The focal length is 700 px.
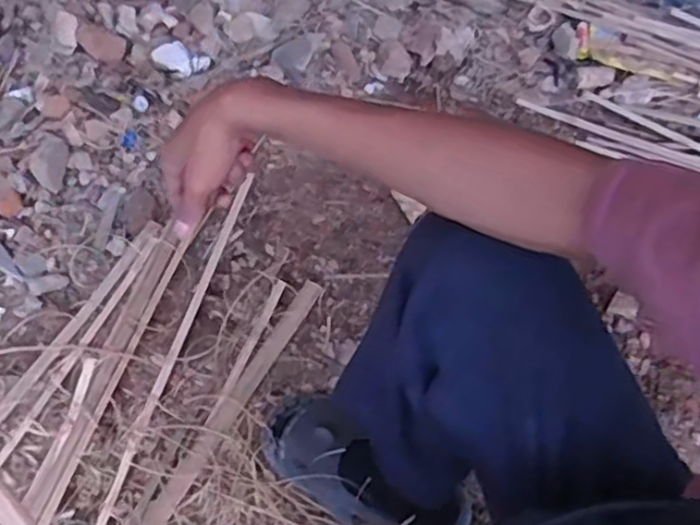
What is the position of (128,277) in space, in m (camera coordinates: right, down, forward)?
(-0.352, 0.025, 1.091)

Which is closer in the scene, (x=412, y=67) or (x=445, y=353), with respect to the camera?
(x=445, y=353)

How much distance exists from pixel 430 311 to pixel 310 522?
45.3 cm

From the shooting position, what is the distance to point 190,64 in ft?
4.320

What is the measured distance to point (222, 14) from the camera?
53.78 inches

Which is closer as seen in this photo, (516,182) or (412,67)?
(516,182)

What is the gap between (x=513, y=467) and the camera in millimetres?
595

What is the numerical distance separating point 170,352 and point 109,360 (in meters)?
0.087

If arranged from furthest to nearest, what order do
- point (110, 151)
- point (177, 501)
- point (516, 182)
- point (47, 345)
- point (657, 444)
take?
point (110, 151) → point (47, 345) → point (177, 501) → point (657, 444) → point (516, 182)

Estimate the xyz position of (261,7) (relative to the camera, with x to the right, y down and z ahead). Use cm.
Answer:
(-18.0, -50.7, 140.4)

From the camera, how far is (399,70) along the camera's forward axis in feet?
4.441

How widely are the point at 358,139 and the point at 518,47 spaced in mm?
960

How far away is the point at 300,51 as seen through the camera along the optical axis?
4.360 feet

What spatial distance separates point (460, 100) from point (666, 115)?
36.2 centimetres

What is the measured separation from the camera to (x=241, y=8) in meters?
1.391

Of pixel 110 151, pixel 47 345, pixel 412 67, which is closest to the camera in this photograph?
pixel 47 345

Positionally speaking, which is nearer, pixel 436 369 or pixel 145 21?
pixel 436 369

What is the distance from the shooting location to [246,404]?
0.984m

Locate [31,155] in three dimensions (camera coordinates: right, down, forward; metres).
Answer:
(-0.537, -0.179, 1.156)

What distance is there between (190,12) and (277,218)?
1.605 feet

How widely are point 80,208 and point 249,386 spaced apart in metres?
0.447

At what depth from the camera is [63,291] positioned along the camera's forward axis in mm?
1075

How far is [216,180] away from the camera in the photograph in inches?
22.39
